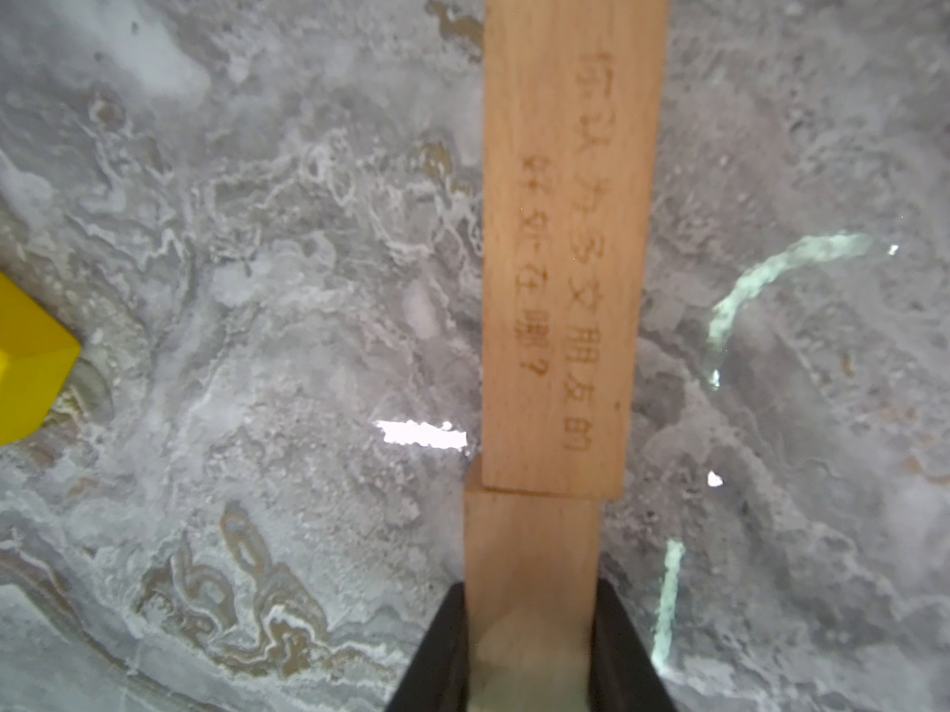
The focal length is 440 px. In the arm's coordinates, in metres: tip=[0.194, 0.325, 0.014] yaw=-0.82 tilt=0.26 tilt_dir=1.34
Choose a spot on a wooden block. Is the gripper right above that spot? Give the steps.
Wooden block: pixel (574, 33)
Spot straight below the gripper: (527, 608)
Offset right in the picture ≈ 0.008 m
Offset up in the picture ≈ 0.098 m
Picture right, in the arm's axes = (cos(yaw), sin(yaw)) = (cos(-0.82), sin(-0.82)) = (0.682, -0.731)
Picture up, in the arm's axes = (-sin(yaw), cos(yaw)) = (0.731, 0.682)
Move = offset right · picture right + offset up · picture up = 0.008 · (0.682, -0.731) + 0.098 · (0.731, 0.682) = (0.077, 0.061) m
New position = tip + move = (0.194, 0.325) + (0.077, 0.061) = (0.271, 0.386) m
Distance to move = √(0.077² + 0.061²) = 0.098 m
Lined up (within 0.02 m)? 0.098 ≥ 0.02, so no
